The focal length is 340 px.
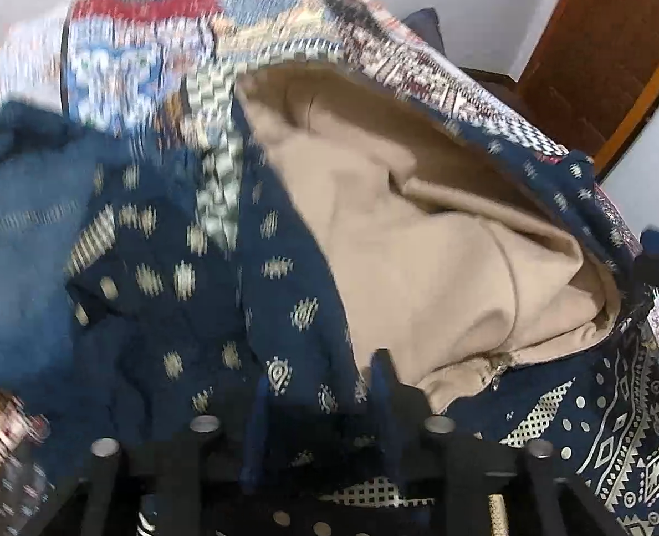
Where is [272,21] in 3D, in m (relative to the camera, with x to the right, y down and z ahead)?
(-0.073, -0.331, 0.365)

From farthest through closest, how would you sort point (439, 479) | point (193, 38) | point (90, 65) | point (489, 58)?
point (489, 58) > point (193, 38) > point (90, 65) > point (439, 479)

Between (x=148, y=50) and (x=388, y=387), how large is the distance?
432 millimetres

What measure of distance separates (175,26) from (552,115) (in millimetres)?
1997

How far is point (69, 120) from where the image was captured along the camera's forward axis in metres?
0.239

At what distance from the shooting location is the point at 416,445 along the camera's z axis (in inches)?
2.79

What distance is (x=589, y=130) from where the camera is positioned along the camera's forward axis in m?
1.312

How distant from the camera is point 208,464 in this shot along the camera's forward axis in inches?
2.56

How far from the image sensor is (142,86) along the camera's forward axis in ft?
0.995

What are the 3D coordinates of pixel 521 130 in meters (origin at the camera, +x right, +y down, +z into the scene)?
(0.238, -0.171, 0.349)

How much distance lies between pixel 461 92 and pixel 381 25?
222mm

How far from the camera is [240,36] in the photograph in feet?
1.142

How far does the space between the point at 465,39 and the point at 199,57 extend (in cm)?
165.3

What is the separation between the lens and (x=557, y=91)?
56.21 inches

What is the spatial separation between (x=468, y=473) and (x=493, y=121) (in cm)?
42.0

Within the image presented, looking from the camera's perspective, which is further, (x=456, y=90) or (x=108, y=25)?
(x=456, y=90)

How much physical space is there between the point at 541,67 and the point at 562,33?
0.281 metres

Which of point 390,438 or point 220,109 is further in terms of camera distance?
point 220,109

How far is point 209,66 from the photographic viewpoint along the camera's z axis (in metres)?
0.303

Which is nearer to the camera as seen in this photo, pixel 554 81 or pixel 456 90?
pixel 456 90

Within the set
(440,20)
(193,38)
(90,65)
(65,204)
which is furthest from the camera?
(440,20)

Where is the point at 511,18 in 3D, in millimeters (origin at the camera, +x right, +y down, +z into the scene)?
(1006, -1377, 1290)

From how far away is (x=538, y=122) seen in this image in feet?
5.223
